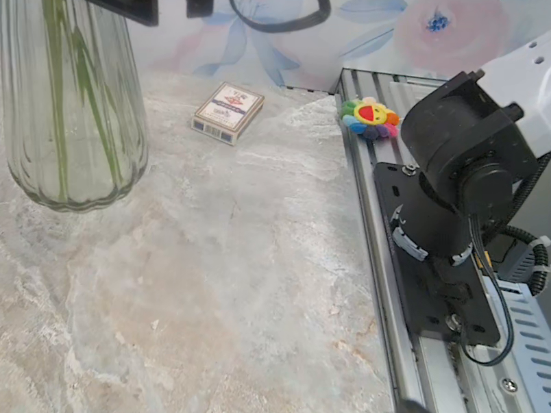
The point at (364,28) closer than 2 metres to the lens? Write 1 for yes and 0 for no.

1

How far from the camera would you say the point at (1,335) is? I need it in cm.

33.2

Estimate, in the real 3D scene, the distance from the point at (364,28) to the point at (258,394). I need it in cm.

50.6

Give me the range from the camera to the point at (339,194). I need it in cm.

52.8

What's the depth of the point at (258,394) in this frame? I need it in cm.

35.9

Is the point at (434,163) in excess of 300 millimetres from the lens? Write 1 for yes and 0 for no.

1

